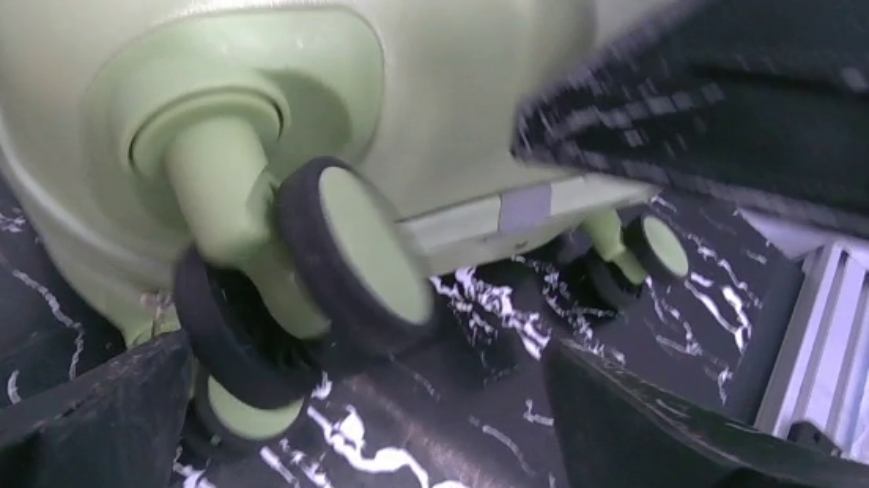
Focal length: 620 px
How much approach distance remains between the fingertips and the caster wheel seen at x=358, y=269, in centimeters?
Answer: I'd say 1.2 cm.
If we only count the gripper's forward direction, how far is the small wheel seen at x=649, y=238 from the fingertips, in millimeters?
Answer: About 211 mm.
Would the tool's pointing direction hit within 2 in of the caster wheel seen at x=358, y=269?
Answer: yep
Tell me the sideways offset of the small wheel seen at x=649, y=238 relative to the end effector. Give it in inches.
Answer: Maybe 7.3 in right.
